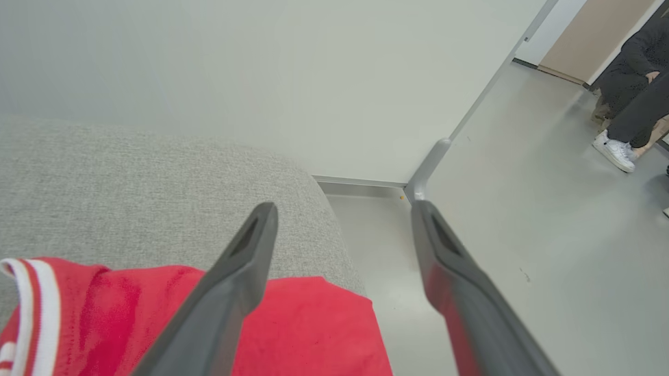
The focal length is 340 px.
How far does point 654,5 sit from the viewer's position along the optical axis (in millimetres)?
2527

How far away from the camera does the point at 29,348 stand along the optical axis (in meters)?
0.130

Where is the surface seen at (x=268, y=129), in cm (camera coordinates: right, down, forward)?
(-13.3, -11.8, 67.7)

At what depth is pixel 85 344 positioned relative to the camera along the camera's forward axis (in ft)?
0.490

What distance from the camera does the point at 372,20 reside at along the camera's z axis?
22.39 inches

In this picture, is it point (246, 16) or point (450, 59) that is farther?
point (450, 59)

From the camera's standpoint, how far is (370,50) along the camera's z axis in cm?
61.0

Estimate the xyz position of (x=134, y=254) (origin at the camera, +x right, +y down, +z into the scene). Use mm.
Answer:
(-130, 43, 217)

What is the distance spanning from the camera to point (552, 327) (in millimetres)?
903

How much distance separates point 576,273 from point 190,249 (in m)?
1.289

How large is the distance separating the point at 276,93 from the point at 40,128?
39.8 cm

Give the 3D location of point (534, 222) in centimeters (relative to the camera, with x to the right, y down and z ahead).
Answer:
(72.7, 12.7, 123.2)

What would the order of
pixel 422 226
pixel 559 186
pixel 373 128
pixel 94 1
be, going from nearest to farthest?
pixel 422 226
pixel 94 1
pixel 373 128
pixel 559 186

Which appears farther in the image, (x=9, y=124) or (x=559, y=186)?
(x=559, y=186)

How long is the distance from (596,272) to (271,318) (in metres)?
1.357

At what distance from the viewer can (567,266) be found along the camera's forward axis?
1.131 meters

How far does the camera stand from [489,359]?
2.41 inches

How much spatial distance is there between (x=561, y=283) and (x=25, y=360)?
1269 mm

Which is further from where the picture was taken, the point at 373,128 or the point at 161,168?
the point at 373,128

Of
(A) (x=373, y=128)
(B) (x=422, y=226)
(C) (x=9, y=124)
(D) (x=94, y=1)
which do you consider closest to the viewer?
(B) (x=422, y=226)

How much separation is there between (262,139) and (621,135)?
2.477 m

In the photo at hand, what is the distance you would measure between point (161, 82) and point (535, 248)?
1184 millimetres

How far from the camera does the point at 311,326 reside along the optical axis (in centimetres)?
20.2
